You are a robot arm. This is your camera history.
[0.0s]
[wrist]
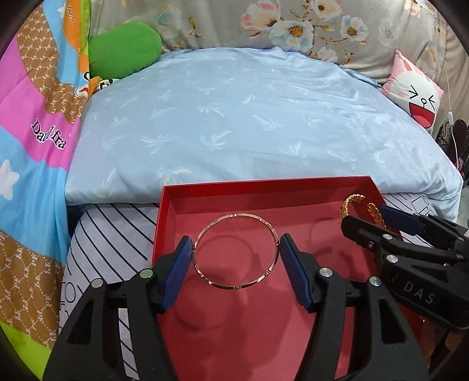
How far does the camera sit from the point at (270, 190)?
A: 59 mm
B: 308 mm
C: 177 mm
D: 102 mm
C

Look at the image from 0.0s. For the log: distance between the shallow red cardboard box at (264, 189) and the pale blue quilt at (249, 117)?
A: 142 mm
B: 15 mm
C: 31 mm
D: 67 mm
A

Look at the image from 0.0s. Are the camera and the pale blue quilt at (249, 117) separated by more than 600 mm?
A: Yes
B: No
B

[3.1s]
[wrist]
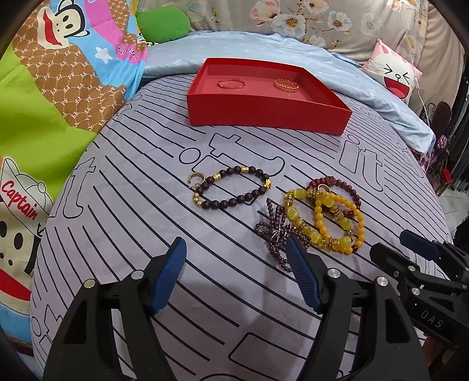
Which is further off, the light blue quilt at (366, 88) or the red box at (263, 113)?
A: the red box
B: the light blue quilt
B

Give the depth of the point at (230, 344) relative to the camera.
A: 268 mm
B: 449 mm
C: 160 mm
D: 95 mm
D

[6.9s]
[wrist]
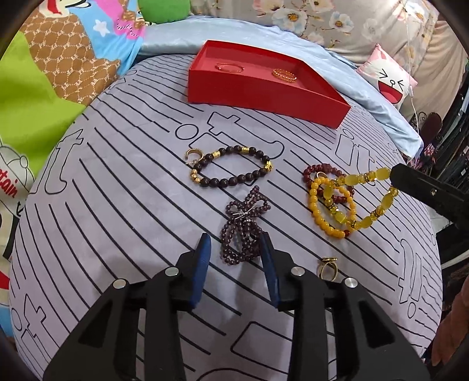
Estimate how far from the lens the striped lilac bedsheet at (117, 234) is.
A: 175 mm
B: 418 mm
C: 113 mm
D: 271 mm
C

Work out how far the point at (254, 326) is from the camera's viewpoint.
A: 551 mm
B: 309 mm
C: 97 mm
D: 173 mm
C

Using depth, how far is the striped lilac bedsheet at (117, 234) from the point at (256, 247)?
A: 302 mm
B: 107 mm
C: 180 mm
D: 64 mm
B

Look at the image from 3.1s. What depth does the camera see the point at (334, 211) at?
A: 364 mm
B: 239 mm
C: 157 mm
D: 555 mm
C

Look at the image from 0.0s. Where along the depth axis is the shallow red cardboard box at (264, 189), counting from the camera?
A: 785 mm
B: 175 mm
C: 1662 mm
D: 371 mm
B

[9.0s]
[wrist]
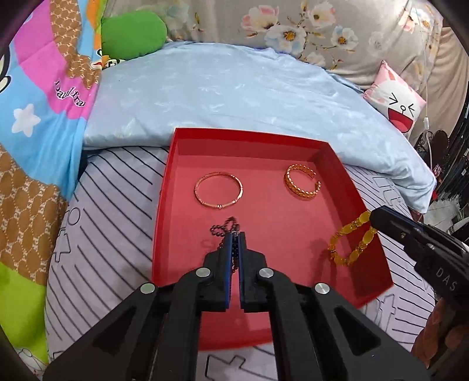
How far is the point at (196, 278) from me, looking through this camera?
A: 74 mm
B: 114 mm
A

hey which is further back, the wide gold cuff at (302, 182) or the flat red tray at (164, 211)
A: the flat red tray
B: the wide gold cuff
B

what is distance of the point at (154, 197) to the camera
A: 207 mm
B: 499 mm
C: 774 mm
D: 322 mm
A

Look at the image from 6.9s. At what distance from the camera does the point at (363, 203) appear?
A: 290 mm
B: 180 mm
B

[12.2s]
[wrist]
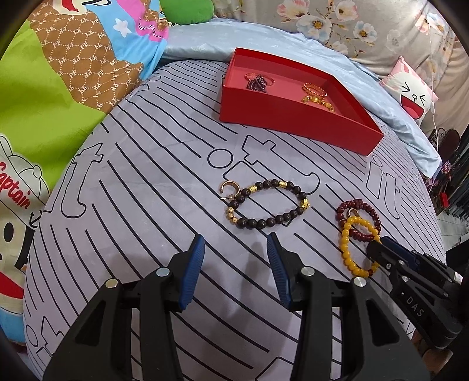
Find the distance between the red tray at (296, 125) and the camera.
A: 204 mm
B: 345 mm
A

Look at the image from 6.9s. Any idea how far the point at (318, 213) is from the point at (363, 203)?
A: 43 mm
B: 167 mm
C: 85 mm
C

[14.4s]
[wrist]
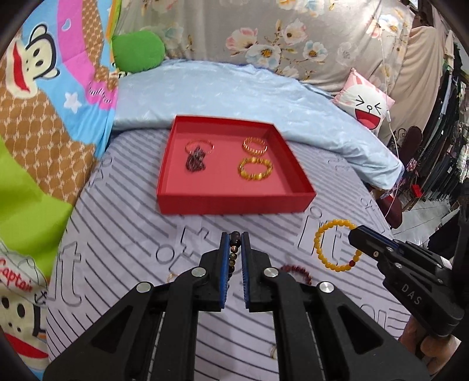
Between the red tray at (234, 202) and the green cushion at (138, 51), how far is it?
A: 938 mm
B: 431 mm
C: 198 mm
A

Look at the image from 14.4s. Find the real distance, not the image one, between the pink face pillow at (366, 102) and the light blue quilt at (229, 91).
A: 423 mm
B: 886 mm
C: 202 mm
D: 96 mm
B

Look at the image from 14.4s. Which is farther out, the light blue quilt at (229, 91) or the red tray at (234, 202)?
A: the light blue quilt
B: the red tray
A

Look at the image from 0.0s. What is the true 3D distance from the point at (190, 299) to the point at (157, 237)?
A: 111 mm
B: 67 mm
B

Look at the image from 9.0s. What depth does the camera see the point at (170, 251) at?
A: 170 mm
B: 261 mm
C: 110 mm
A

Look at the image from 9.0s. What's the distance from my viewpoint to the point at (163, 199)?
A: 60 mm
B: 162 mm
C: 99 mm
B

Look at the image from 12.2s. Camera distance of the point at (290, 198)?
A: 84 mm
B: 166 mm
B

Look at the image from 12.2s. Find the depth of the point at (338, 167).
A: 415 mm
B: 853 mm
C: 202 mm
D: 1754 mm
C

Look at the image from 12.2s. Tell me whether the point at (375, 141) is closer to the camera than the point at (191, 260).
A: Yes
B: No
B

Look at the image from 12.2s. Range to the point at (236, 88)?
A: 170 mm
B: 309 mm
A

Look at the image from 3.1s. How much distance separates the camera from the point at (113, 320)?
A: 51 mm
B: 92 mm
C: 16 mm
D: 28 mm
B

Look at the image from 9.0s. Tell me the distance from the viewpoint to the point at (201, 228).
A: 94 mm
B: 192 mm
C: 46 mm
B

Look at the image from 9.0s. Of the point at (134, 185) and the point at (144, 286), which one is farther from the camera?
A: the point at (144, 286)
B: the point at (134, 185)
B

